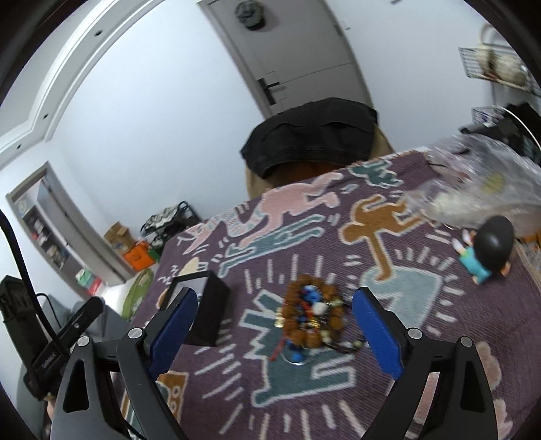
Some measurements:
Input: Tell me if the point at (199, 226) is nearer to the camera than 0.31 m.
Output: no
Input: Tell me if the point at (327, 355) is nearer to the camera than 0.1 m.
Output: no
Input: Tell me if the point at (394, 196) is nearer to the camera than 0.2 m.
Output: no
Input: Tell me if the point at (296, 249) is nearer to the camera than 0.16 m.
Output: no
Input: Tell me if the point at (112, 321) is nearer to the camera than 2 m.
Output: yes
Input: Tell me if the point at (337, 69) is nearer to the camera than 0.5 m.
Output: no
